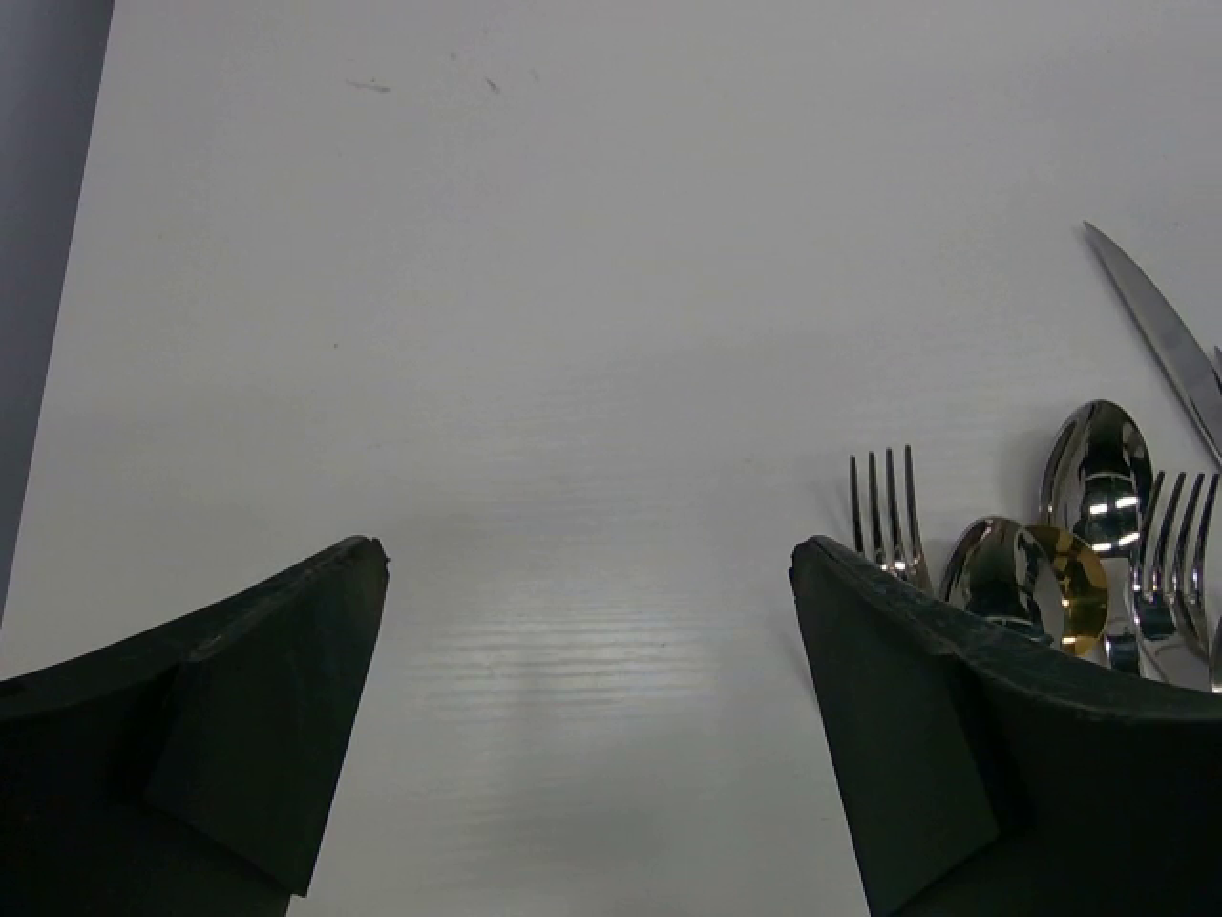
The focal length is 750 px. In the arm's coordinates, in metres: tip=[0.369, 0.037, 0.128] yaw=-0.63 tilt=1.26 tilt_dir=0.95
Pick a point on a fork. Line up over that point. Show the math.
Fork: at (1169, 581)
Spot straight below the gripper: (616, 639)
Offset right in the image ≈ 0.188 m
Offset up in the image ≈ 0.016 m
Image right, in the arm's axes = (cos(yaw), sin(yaw)) = (cos(-0.63), sin(-0.63)) = (0.808, -0.589)
Image up, in the arm's axes = (-sin(yaw), cos(yaw)) = (0.589, 0.808)
Move = offset right × image right + offset up × image up = 0.188 × (0.808, -0.589) + 0.016 × (0.589, 0.808) = (0.161, -0.098) m
Goal = tip + move = (0.369, 0.037) + (0.161, -0.098) = (0.530, -0.061) m
Length of the move = √(0.161² + (-0.098)²) = 0.188 m
Already lined up (within 0.02 m)? 0.188 ≥ 0.02, so no
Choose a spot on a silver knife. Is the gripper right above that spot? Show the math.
Silver knife: at (1186, 363)
Spot straight below the gripper: (616, 639)
Offset right in the image ≈ 0.217 m
Offset up in the image ≈ 0.098 m
Image right, in the arm's axes = (cos(yaw), sin(yaw)) = (cos(-0.63), sin(-0.63)) = (0.808, -0.589)
Image up, in the arm's axes = (-sin(yaw), cos(yaw)) = (0.589, 0.808)
Move = offset right × image right + offset up × image up = 0.217 × (0.808, -0.589) + 0.098 × (0.589, 0.808) = (0.233, -0.049) m
Goal = tip + move = (0.369, 0.037) + (0.233, -0.049) = (0.602, -0.012) m
Length of the move = √(0.233² + (-0.049)²) = 0.238 m
Lined up (within 0.02 m)? 0.238 ≥ 0.02, so no
